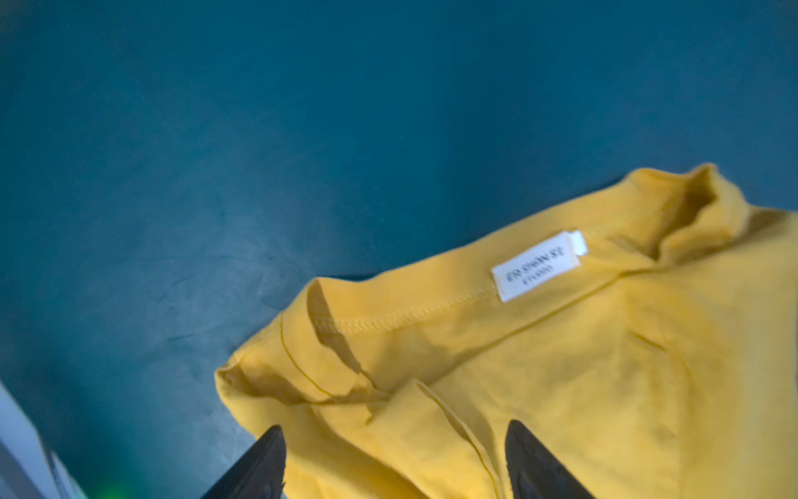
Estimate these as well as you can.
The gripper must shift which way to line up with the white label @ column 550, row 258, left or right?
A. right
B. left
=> A
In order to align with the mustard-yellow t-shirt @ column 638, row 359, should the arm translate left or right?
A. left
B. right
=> B
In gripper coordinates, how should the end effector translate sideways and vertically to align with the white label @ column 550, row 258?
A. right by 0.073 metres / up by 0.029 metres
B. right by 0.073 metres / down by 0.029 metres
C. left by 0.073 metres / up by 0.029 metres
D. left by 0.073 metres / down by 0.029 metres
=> A
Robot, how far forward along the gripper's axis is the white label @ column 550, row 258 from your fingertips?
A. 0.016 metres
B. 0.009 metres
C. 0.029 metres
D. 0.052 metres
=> D
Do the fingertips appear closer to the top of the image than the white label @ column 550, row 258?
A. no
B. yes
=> A
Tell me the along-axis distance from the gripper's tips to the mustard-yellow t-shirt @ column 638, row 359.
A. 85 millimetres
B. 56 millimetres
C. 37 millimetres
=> C
